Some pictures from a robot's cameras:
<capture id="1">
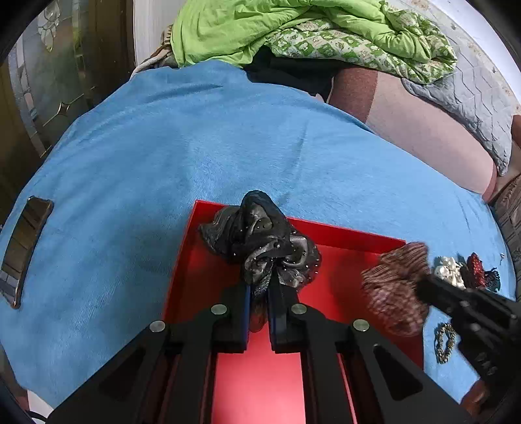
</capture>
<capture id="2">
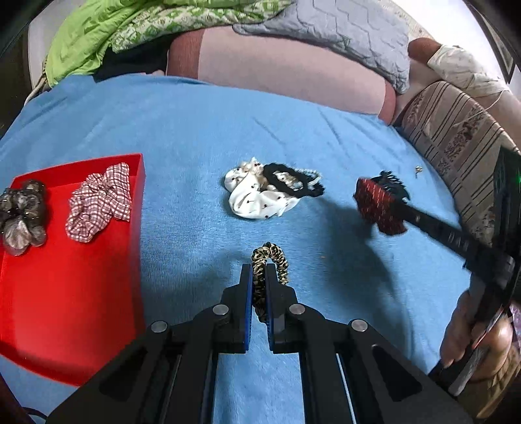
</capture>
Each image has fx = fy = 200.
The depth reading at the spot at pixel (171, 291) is 156 mm.
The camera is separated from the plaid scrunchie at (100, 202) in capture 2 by 152 mm.
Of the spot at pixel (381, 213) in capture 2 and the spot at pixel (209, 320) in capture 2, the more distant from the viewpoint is the spot at pixel (381, 213) in capture 2.
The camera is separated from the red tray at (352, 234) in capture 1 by 185 mm.
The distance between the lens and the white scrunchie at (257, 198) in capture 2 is 206 mm.
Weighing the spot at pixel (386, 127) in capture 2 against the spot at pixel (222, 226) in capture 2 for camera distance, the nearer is the spot at pixel (222, 226) in capture 2.
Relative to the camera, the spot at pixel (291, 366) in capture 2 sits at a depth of 139 mm.
